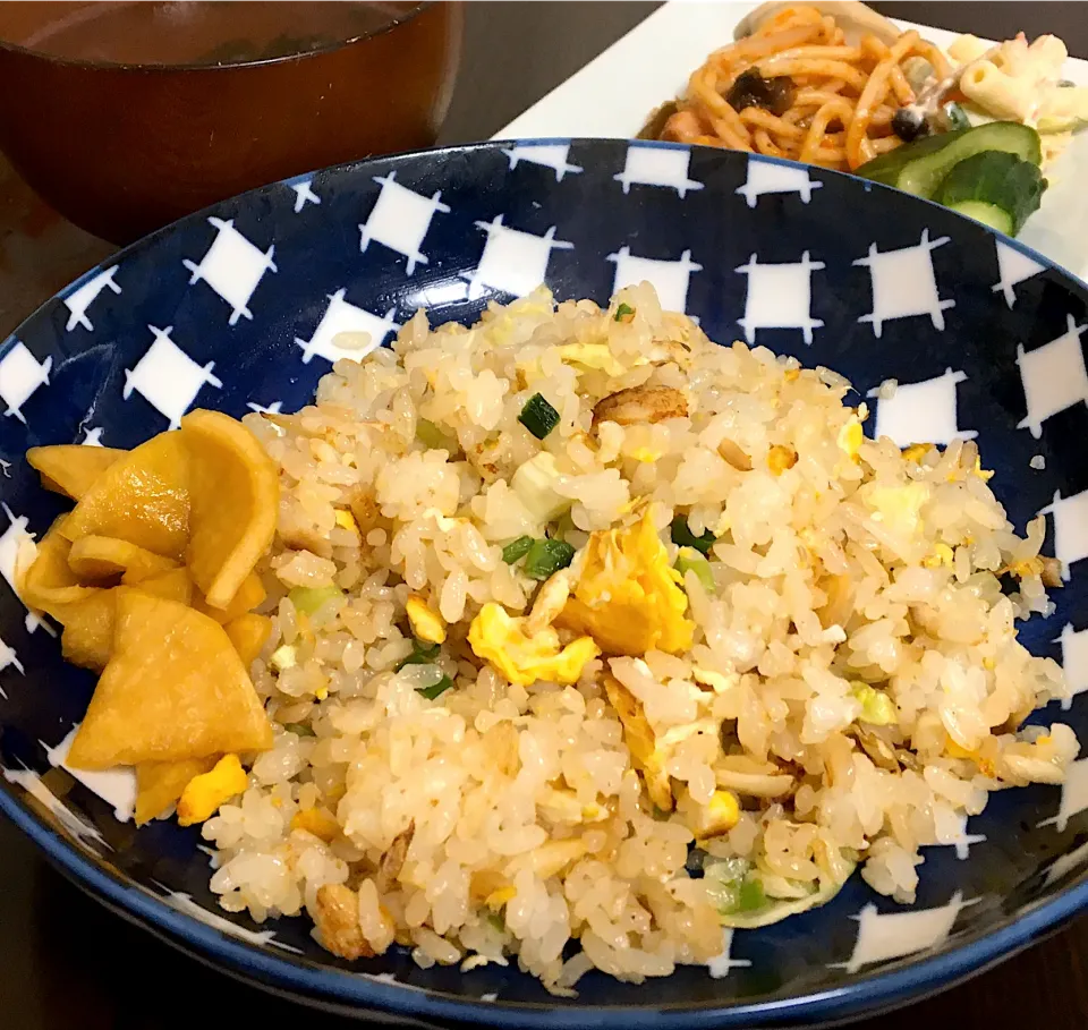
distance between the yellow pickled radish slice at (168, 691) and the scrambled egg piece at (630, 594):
9 cm
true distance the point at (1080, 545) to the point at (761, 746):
9 cm
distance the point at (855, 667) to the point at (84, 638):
15 cm
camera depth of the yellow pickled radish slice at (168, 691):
27 cm
